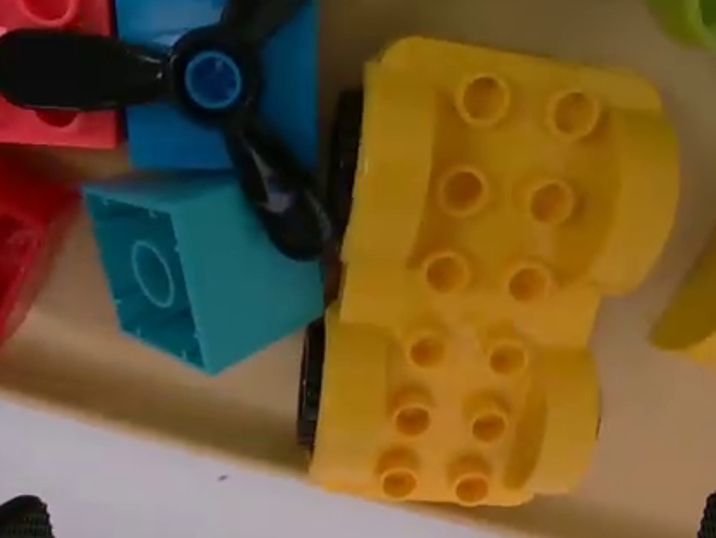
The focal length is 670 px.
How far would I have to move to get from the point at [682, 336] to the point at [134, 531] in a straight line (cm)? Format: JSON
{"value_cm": 14.5}
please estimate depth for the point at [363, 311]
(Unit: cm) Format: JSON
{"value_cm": 13.2}
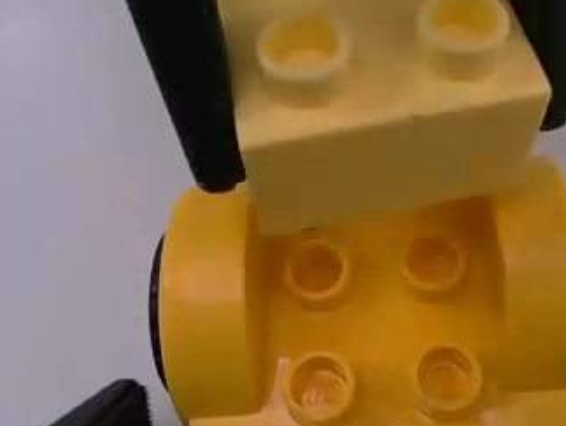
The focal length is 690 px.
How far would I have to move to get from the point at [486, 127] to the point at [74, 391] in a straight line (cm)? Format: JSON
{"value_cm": 8.5}
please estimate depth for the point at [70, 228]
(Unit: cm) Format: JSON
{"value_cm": 13.8}
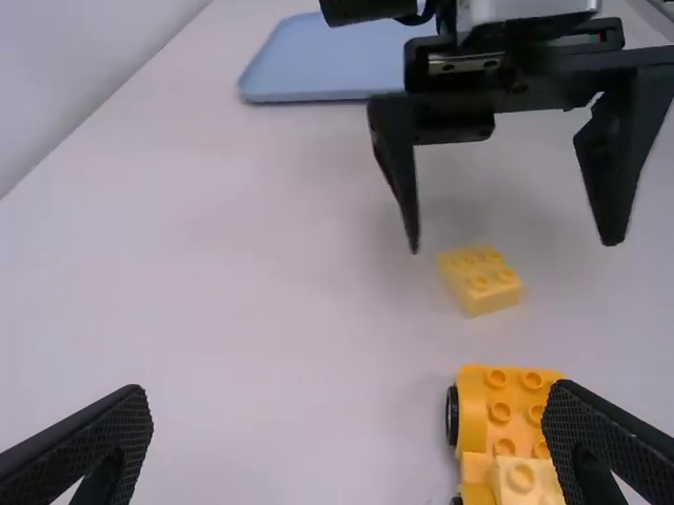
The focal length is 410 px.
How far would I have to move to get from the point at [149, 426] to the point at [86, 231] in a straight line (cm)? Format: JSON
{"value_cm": 29.1}
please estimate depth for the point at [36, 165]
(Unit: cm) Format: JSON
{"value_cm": 42.5}
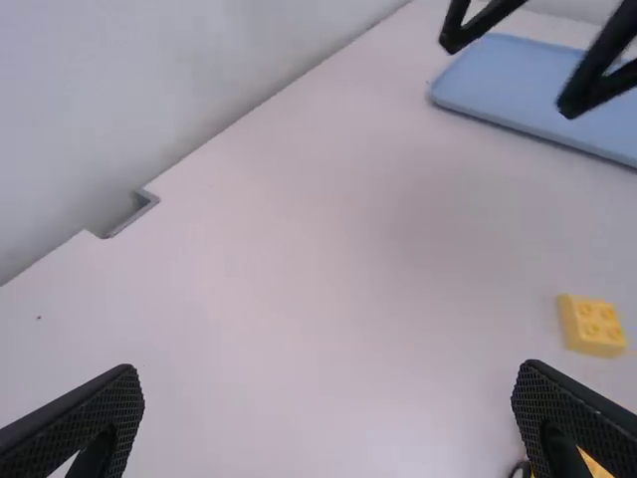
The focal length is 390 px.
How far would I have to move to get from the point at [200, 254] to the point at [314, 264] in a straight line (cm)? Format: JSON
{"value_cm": 10.0}
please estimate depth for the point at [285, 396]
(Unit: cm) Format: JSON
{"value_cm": 26.0}
